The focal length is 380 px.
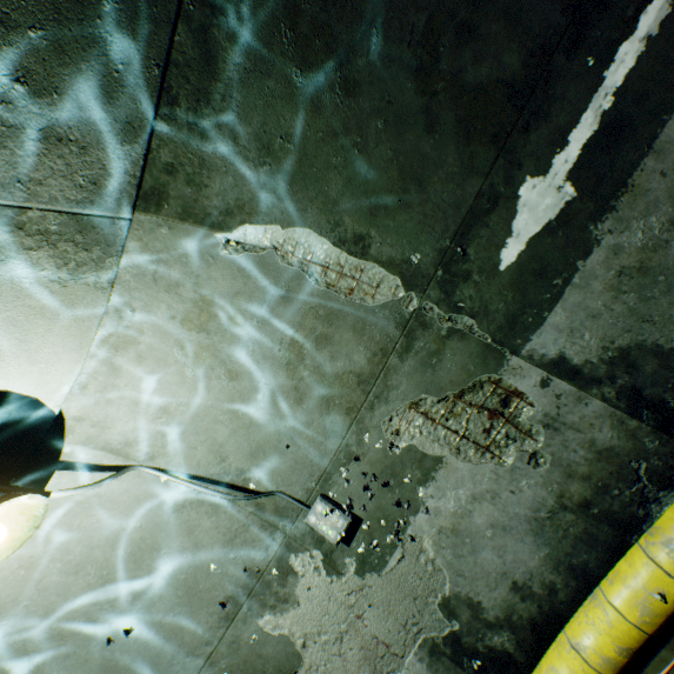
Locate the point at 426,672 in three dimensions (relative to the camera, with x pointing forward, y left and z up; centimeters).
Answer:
(348, -82, -309)

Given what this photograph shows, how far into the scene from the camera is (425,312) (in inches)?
134

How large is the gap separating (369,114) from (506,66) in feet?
3.44

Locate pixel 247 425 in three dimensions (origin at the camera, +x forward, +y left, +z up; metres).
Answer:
(3.64, 0.87, -0.85)

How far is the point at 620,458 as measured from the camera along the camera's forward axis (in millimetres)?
3102

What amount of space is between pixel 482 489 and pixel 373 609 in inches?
62.5

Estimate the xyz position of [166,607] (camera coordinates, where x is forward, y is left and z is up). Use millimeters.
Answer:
(3498, 1589, -2516)

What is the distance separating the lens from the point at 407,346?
3.52 meters

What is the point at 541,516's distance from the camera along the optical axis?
336 centimetres

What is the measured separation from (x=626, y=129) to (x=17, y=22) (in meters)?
3.52

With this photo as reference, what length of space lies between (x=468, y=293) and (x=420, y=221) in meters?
0.75

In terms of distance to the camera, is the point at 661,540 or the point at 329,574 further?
the point at 329,574

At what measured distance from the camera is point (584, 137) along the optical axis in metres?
2.78

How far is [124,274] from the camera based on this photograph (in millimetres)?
2482

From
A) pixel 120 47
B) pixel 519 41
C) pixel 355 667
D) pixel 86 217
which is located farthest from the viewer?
pixel 355 667

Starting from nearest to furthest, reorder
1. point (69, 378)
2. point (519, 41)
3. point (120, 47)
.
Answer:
1. point (120, 47)
2. point (69, 378)
3. point (519, 41)

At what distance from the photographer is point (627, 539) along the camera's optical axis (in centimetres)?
317

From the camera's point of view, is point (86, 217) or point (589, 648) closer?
point (86, 217)

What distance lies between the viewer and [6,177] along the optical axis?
160cm

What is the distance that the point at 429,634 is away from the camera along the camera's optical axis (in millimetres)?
3541

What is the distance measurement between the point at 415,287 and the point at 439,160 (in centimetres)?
104

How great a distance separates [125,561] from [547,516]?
3.76m

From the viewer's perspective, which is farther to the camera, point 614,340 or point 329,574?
point 329,574
